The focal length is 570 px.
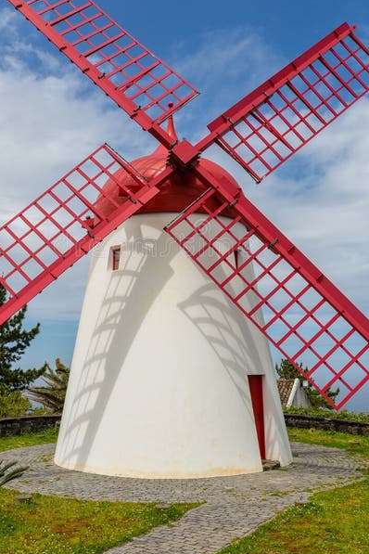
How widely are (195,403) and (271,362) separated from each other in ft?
7.68

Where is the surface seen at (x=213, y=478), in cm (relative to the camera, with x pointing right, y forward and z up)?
(51, 1044, -356)

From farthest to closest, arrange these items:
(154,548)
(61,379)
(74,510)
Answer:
(61,379)
(74,510)
(154,548)

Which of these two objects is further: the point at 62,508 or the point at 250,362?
the point at 250,362

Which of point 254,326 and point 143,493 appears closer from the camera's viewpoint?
point 143,493

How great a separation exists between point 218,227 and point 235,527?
5.82 meters

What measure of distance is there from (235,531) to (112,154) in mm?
6841

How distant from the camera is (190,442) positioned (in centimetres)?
1050

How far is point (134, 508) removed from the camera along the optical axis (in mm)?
8246

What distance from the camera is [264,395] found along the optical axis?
1183cm

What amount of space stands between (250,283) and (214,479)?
358 centimetres

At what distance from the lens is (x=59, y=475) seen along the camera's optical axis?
420 inches

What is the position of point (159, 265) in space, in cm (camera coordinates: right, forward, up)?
(-50, 1105, 22)

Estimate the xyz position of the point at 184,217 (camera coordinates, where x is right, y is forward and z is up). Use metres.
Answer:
(0.01, 10.96, 1.15)

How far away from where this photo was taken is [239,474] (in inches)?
422

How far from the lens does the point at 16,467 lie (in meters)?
11.7

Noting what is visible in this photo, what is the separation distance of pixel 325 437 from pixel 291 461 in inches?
211

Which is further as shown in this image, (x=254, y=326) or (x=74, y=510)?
(x=254, y=326)

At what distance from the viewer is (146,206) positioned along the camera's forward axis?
11219 millimetres

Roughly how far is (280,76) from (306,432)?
37.1 feet

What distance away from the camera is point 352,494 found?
921cm

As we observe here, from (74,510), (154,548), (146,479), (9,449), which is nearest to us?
(154,548)

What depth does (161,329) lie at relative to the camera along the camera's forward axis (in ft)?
35.3
